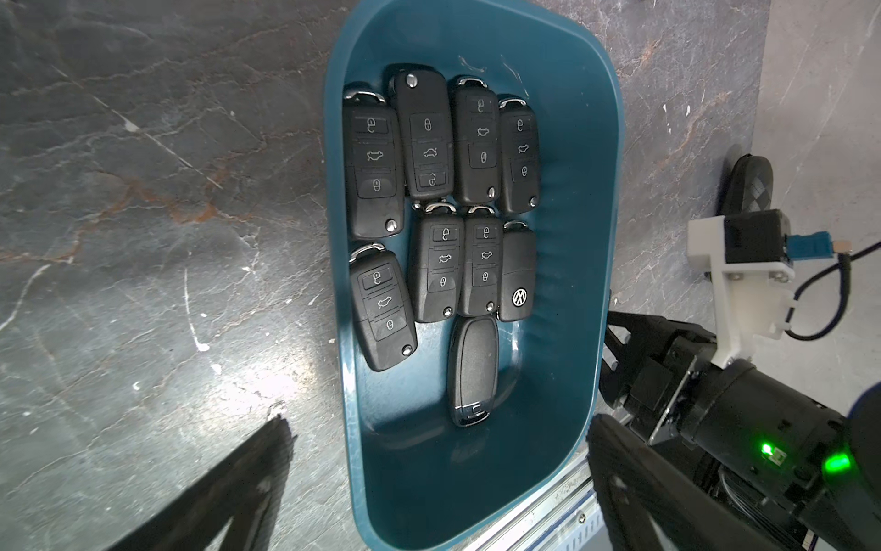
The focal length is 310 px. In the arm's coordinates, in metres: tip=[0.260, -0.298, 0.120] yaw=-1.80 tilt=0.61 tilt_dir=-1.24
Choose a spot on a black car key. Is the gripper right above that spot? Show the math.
Black car key: at (381, 299)
Going straight down, the gripper lands at: (359, 339)
Gap right in the picture ≈ 0.013 m
Gap up in the picture ≈ 0.019 m
Picture right, in the arm's axes = (cos(yaw), sin(yaw)) = (cos(-1.80), sin(-1.80)) = (-0.227, -0.974)
Picture up, in the arm's axes = (-sin(yaw), cos(yaw)) = (0.974, -0.227)
Move = gap right · picture right + gap up · picture up = 0.013 · (-0.227, -0.974) + 0.019 · (0.974, -0.227) = (0.016, -0.017) m
New position = tip + move = (0.260, -0.298) + (0.016, -0.017) = (0.276, -0.315) m
Length of the move = √(0.016² + (-0.017)²) = 0.023 m
Lined up (within 0.02 m)? 0.023 ≥ 0.02, so no
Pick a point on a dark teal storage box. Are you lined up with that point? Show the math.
Dark teal storage box: at (438, 477)
Going straight down, the gripper lands at: (359, 339)
Gap right in the picture ≈ 0.044 m
Gap up in the picture ≈ -0.093 m
Picture right, in the arm's axes = (cos(yaw), sin(yaw)) = (cos(-1.80), sin(-1.80)) = (-0.227, -0.974)
Picture up, in the arm's axes = (-sin(yaw), cos(yaw)) = (0.974, -0.227)
Move = gap right · picture right + gap up · picture up = 0.044 · (-0.227, -0.974) + (-0.093) · (0.974, -0.227) = (-0.101, -0.022) m
New position = tip + move = (0.260, -0.298) + (-0.101, -0.022) = (0.159, -0.320) m
Length of the move = √((-0.101)² + (-0.022)²) = 0.103 m
Lined up (within 0.02 m)? 0.103 ≥ 0.02, so no
